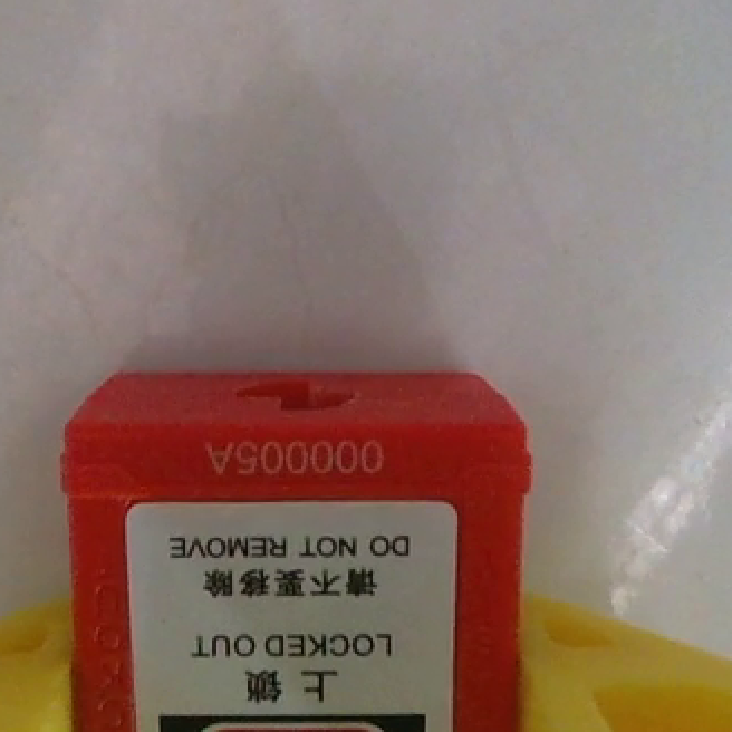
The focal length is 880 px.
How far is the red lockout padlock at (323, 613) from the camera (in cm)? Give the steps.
Physical size ~ 3.7 cm
Edges: (74, 613), (518, 613)
Apparent size = 518 - 74 = 444 px
Depth = focal length * physical size / apparent size = 880 * 3.7 / 444 = 7.3 cm
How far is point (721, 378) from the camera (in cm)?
8.9
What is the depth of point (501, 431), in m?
0.071
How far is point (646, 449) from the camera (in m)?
0.091
